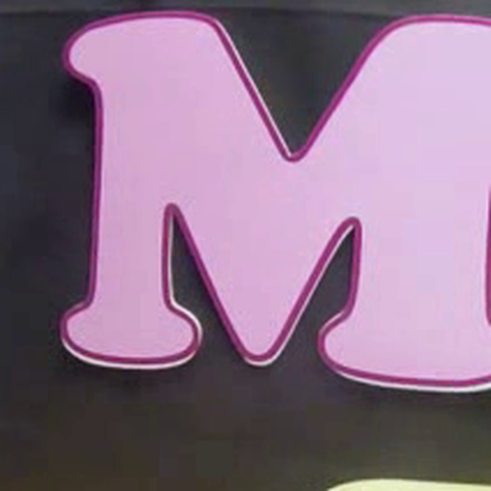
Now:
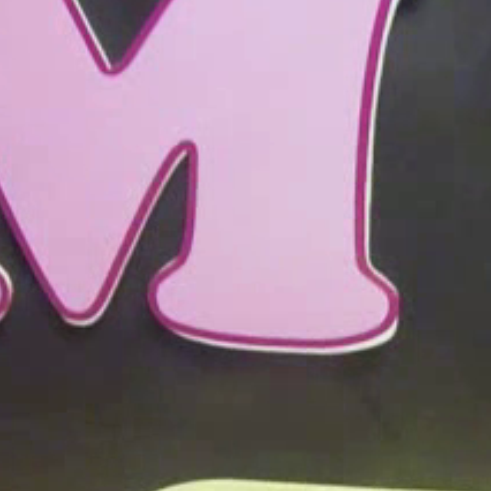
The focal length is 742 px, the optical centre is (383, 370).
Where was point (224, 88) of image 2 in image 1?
[383, 176]
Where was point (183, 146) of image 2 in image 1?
[349, 222]
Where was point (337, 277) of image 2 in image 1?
[471, 330]
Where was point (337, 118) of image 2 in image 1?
[473, 200]
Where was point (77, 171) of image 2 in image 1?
[262, 239]
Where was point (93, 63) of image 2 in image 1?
[276, 151]
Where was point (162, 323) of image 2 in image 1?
[327, 365]
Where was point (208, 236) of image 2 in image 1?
[368, 295]
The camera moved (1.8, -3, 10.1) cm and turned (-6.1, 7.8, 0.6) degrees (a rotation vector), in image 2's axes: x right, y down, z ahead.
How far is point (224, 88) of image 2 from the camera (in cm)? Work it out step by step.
Same point in image 1: (383, 176)
Lens distortion: too large to triangulate
Estimated depth ≈ 36.0 cm
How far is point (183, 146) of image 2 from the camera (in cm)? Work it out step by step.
Same point in image 1: (349, 222)
Lens distortion: too large to triangulate
Estimated depth ≈ 37.2 cm
